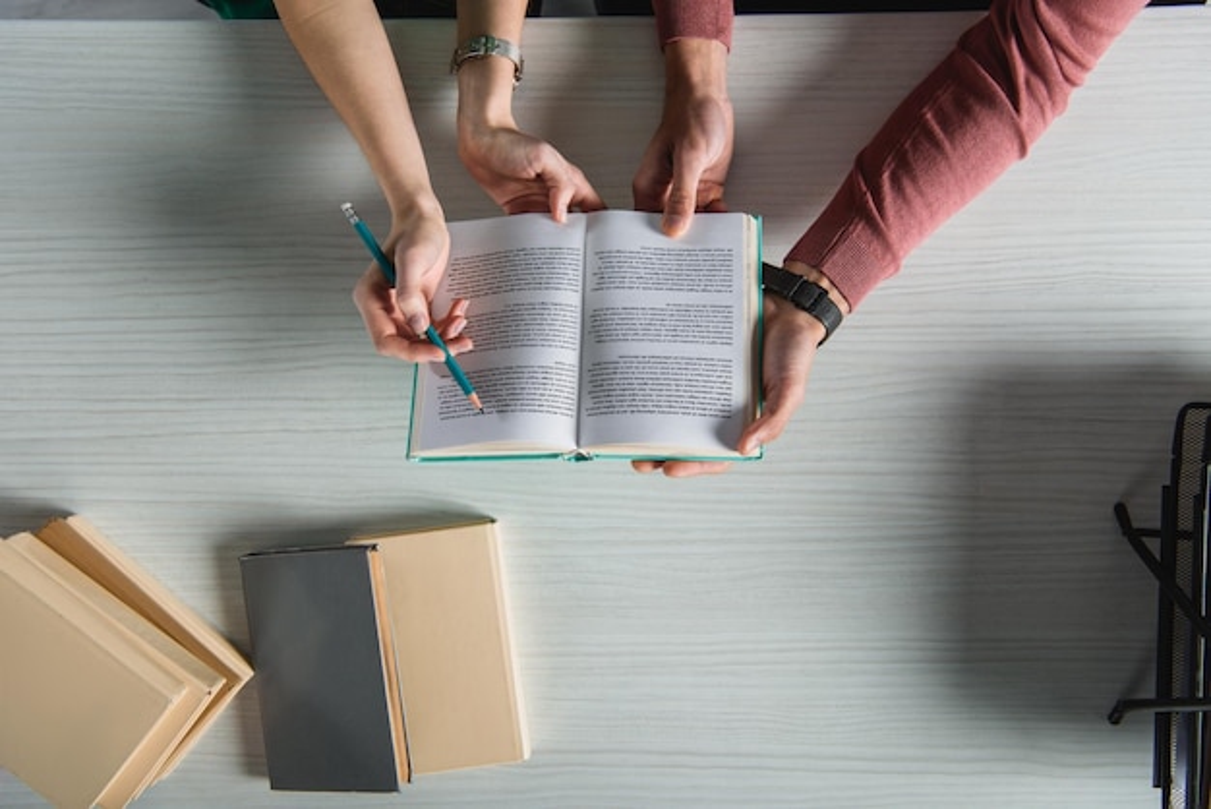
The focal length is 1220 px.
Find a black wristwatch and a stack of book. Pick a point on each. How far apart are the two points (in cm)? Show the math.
Black wristwatch: at (803, 297), depth ≈ 102.0 cm
Stack of book: at (383, 660), depth ≈ 101.8 cm
Offset in the image plane ≈ 46.4 cm
Depth offset = 102.0 - 101.8 = 0.2 cm
Straight-line distance = sqrt(offset in the image plane^2 + depth offset^2) = sqrt(46.4^2 + 0.2^2) = 46.4 cm
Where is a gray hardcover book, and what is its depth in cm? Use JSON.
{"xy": [324, 670], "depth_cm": 102.7}
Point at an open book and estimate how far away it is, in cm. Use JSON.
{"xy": [598, 339], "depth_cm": 97.5}
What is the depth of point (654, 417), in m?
0.943
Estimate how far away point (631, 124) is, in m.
1.111
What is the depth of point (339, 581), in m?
1.024
